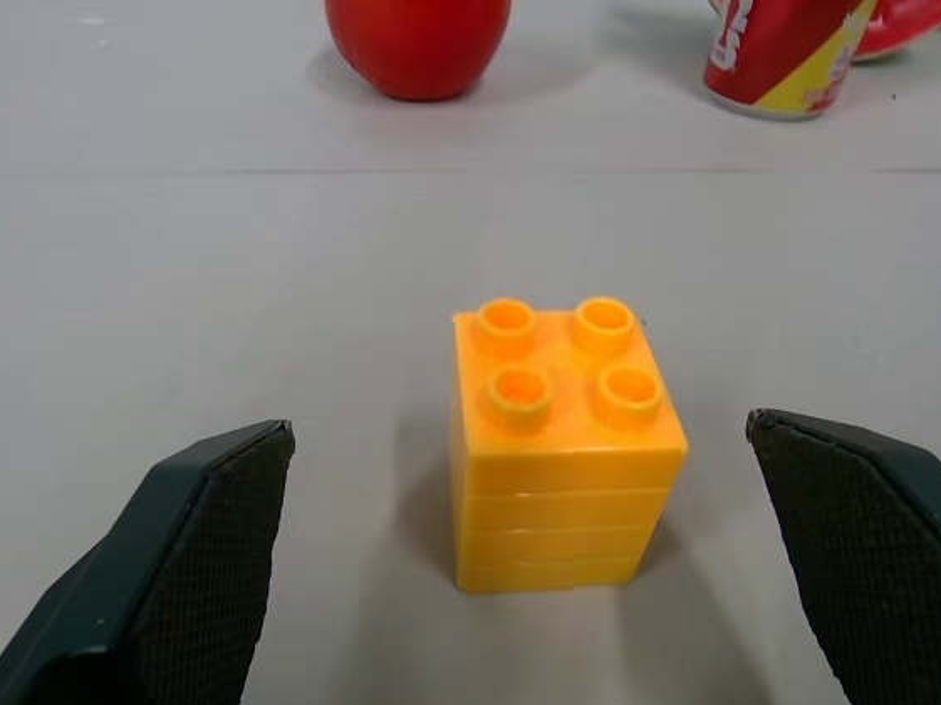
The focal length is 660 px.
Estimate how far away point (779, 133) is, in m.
0.264
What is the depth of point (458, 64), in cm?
24.6
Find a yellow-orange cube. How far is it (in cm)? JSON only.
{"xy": [562, 443], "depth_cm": 9.8}
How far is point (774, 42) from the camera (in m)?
0.246
